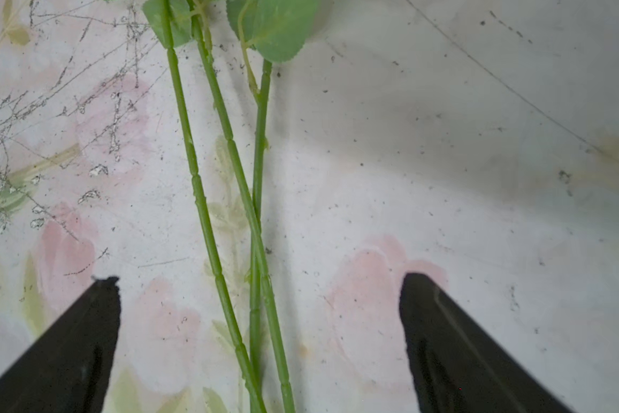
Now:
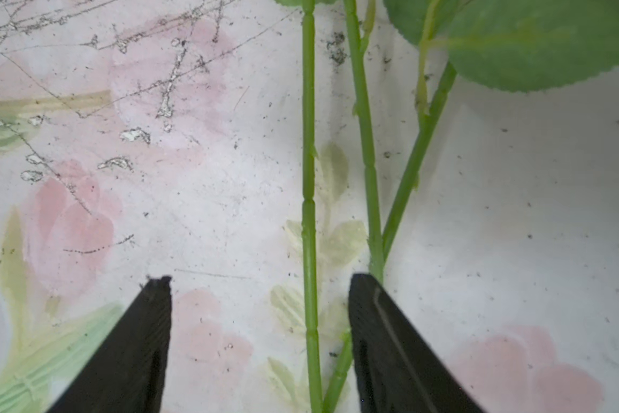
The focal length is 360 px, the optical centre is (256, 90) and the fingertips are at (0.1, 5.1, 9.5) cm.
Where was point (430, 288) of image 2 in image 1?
[308, 227]
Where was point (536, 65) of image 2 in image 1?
[289, 39]
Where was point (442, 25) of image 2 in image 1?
[249, 31]
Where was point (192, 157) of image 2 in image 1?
[136, 175]
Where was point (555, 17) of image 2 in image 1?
[282, 7]
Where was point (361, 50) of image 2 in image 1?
[212, 62]
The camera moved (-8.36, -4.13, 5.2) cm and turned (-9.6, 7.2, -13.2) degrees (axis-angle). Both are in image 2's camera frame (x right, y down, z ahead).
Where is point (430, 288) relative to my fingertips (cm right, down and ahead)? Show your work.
Same point in image 1: (308, 227)
Lens distortion: small
Corrected for the turn = (308, 227) rotated by (9.6, -7.2, 13.2) degrees = (237, 164)
Disparity in x = 237 − 430 = -193 px
Pixels from centre = 237 − 256 = -19 px
Depth = (focal length × move right − pixels from centre × move ahead) / disparity = (360 × (-8.36) − (-19) × 5.2) / (-193) = (-3009.6 − (-98.8)) / (-193) = -2910.8 / (-193) = 15.1 cm
Right of the camera ≈ 7.3 cm
Down from the camera ≈ 7.8 cm
From the fingertips = (right, down, depth) − fingertips = (7.3, 7.8, 15.1) − (0.1, 5.1, 9.5) = (7.2, 2.7, 5.6) cm
Between the fingers? no
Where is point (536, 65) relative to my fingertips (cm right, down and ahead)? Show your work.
Same point in image 1: (289, 39)
Lens distortion: small
Corrected for the turn = (289, 39) rotated by (9.6, -7.2, 13.2) degrees = (263, -20)
Disparity in x = 263 − 536 = -273 px
Pixels from centre = 263 − 256 = 7 px
Depth = (focal length × move right − pixels from centre × move ahead) / disparity = (360 × (-8.36) − 7 × 5.2) / (-273) = (-3009.6 − 36.4) / (-273) = -3046 / (-273) = 11.2 cm
Right of the camera = (x − centre x) × depth / focal length = (536 − 256) × 11.2 / 360 = 8.7 cm
Down from the camera = (y − centre y) × depth / focal length = (65 − 90) × 11.2 / 360 = -0.8 cm
From the fingertips = (right, down, depth) − fingertips = (8.7, -0.8, 11.2) − (0.1, 5.1, 9.5) = (8.6, -5.9, 1.7) cm
Between the fingers? no
